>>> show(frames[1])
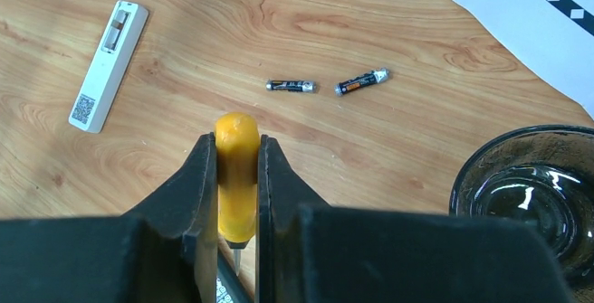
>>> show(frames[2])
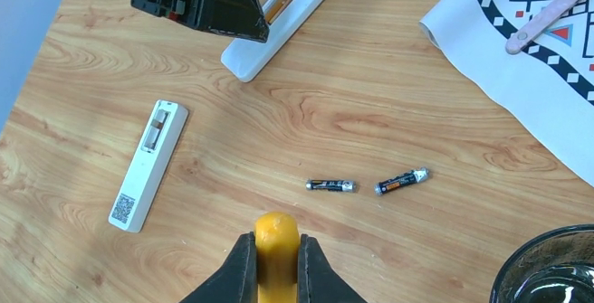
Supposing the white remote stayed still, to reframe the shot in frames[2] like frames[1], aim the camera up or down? down
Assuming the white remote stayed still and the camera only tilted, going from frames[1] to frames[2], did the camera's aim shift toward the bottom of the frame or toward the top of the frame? toward the top of the frame
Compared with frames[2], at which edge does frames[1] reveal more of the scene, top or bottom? bottom
